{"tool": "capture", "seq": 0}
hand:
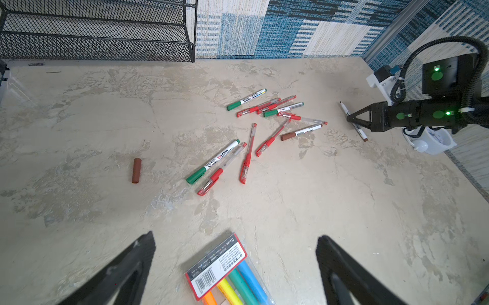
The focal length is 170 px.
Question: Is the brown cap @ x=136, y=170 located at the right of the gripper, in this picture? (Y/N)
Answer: N

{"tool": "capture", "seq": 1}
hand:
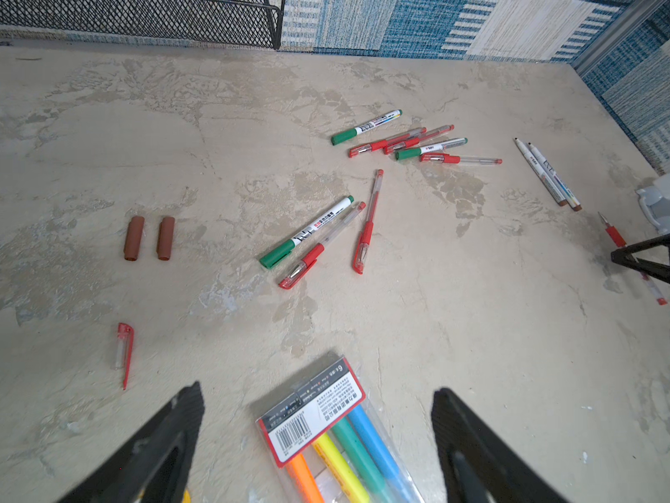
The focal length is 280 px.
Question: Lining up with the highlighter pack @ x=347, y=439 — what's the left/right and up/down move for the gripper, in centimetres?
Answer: right: 2.9 centimetres / down: 16.5 centimetres

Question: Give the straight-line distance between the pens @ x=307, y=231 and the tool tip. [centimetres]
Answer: ~23.8 centimetres

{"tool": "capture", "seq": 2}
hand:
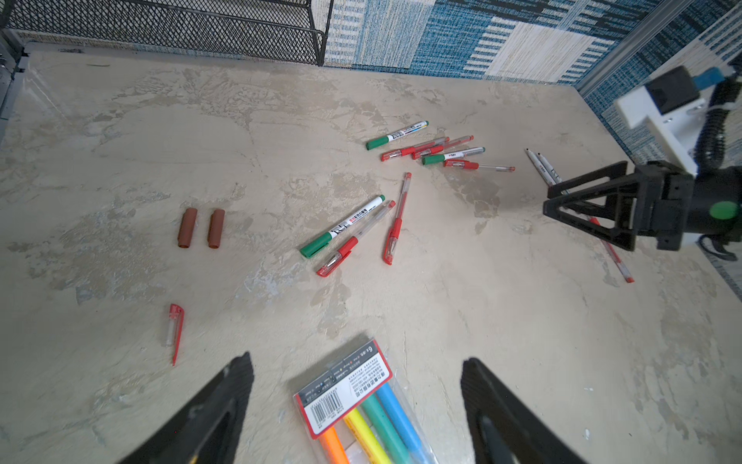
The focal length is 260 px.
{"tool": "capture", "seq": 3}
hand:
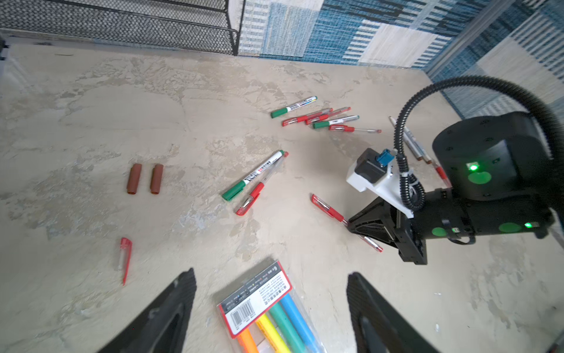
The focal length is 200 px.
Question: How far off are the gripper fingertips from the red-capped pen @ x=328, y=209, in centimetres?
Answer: ~28.0 centimetres

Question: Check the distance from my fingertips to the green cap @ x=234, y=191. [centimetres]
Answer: ~22.8 centimetres

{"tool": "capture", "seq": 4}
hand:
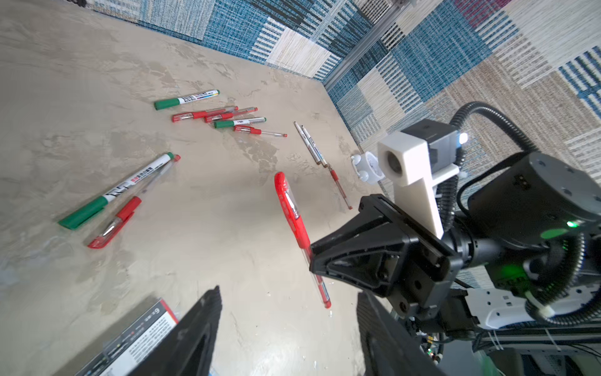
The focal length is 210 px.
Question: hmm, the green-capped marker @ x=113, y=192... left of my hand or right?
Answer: left

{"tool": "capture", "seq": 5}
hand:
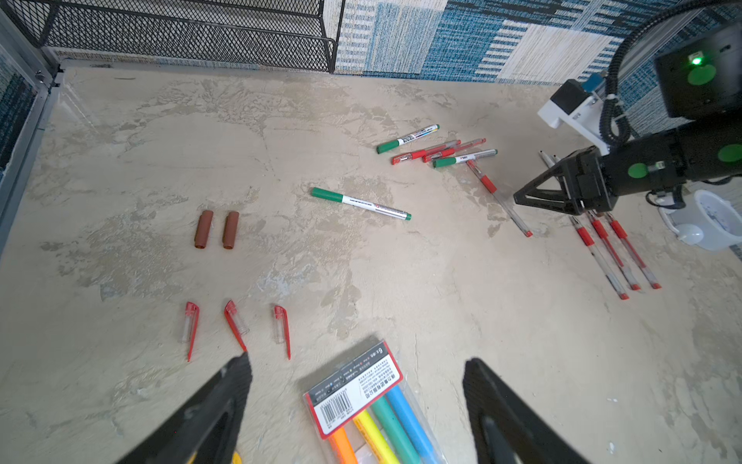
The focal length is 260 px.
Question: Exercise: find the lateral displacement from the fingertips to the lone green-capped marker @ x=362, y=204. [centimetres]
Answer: right: 1.1 centimetres

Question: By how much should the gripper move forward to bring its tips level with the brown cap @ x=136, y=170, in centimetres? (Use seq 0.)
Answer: ~19.7 centimetres

